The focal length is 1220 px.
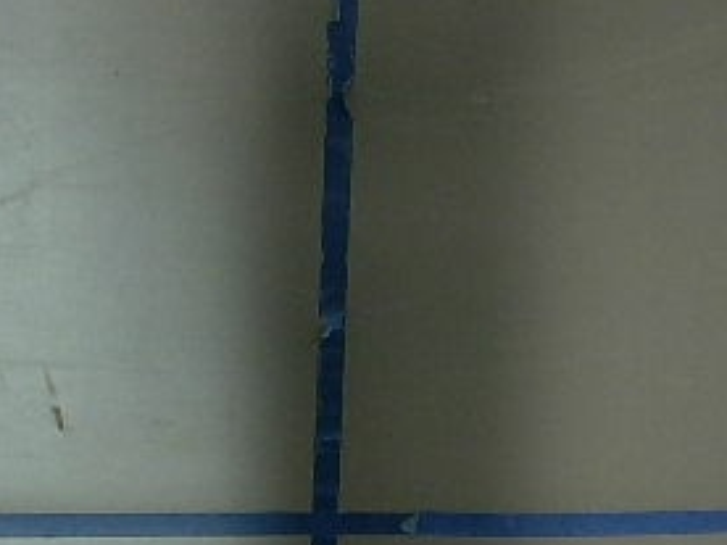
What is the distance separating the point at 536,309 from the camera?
0.47 m

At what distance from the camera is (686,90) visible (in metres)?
0.45

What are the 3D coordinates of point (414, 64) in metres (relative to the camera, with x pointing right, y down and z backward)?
(0.018, -0.073, -0.436)

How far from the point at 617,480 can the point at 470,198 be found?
128 millimetres

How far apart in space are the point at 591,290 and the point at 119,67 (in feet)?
0.63

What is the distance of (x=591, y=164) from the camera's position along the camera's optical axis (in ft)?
1.49

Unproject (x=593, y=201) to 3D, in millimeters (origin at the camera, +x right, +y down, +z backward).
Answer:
(82, -26, -459)

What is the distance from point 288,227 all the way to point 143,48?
0.08 metres

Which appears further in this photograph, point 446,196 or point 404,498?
point 404,498

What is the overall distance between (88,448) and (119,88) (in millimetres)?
138

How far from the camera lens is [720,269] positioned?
1.550 ft

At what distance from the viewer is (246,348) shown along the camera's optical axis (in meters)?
0.45

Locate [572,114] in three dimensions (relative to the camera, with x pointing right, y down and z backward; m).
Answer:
(0.073, -0.056, -0.449)

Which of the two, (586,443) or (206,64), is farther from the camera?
(586,443)

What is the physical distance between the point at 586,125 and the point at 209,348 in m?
0.16

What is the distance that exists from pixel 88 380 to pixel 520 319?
0.16 m

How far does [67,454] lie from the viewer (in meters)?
0.46

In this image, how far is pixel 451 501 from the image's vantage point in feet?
1.58

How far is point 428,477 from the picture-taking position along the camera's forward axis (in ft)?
1.57

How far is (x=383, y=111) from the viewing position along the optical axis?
17.27 inches
